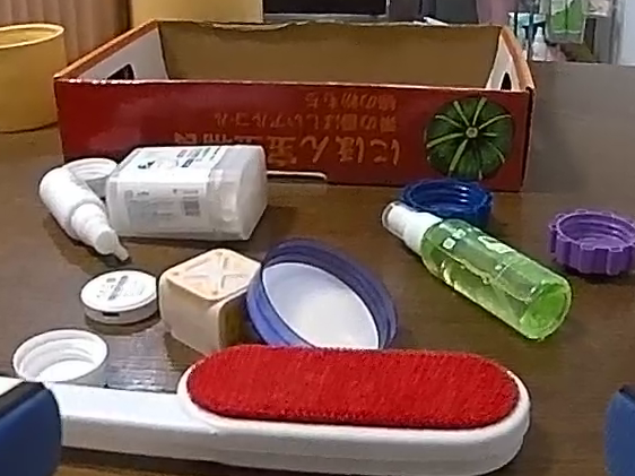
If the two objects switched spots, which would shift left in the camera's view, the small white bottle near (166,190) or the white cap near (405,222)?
the white cap
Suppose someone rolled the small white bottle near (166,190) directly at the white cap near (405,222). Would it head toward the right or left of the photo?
right
